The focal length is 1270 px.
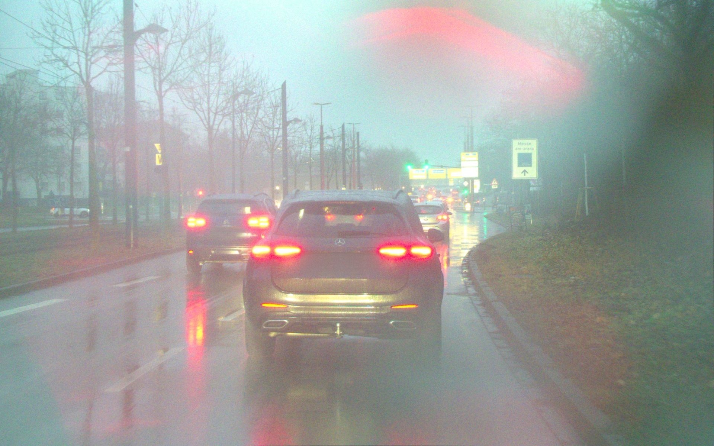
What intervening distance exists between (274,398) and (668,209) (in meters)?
19.4

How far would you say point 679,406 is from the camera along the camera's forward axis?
868 cm

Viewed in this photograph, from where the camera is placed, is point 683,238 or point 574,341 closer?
point 574,341

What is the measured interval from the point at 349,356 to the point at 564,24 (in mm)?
44252

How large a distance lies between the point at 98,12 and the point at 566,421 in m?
24.6

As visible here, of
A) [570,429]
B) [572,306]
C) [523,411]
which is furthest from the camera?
[572,306]

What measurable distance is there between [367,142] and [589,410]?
3.37 m

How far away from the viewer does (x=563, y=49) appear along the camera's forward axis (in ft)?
175

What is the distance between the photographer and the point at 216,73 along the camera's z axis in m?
46.7

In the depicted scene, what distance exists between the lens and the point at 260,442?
1084 cm

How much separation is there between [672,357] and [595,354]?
33.9 inches

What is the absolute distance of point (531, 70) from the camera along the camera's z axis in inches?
2116

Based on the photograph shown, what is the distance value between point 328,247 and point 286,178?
0.69m

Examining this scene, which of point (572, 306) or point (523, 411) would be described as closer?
point (523, 411)

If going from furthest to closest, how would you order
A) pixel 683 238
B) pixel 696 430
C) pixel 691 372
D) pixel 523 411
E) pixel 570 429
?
pixel 683 238, pixel 523 411, pixel 691 372, pixel 570 429, pixel 696 430

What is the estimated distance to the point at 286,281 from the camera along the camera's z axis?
1100 centimetres

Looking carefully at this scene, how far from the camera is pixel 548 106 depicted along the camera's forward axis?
2118 inches

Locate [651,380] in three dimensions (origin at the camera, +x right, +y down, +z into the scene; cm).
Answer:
(229, 124, 985)

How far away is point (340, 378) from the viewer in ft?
35.8

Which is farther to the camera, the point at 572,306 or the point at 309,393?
the point at 572,306

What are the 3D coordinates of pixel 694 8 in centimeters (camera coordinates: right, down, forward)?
(581, -356, 2174)

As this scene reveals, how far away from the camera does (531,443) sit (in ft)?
35.5

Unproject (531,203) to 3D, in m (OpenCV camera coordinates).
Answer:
(7.51, -0.61, 54.07)
